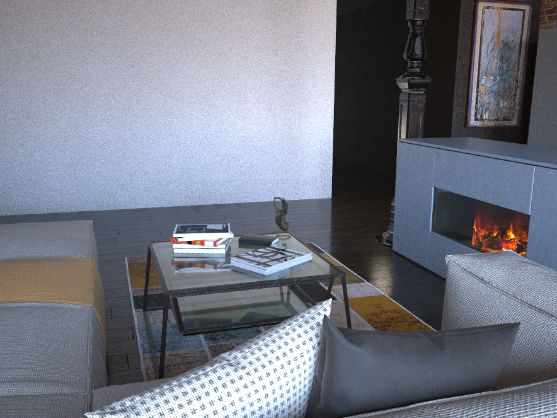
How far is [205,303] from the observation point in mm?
2599

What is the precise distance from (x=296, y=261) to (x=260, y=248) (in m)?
0.32

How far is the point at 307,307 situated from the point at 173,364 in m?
0.64

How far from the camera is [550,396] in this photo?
0.94 meters

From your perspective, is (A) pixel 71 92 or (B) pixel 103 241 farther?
(A) pixel 71 92

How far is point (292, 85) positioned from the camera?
19.2 ft

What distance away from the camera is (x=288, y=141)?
19.6 ft

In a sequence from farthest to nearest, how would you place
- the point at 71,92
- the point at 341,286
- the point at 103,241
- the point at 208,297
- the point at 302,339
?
the point at 71,92 → the point at 103,241 → the point at 341,286 → the point at 208,297 → the point at 302,339

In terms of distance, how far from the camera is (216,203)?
5.87m

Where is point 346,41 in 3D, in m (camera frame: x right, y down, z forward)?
(1.12, -2.74, 9.20)

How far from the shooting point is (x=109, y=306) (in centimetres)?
308

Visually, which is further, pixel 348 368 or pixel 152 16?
pixel 152 16

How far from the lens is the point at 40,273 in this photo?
7.79 feet

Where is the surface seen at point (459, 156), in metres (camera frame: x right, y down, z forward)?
(1.08, -0.31, 3.30)

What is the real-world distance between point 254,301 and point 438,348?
166 centimetres

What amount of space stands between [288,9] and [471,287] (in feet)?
15.3

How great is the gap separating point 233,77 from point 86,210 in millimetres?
1951

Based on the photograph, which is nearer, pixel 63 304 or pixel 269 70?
pixel 63 304

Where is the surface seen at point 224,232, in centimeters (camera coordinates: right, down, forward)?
(-26, 11, 266)

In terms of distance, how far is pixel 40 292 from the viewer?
7.12 feet

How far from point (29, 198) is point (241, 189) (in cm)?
204

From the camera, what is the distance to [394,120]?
25.7 feet

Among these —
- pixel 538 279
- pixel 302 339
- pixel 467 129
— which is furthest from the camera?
pixel 467 129
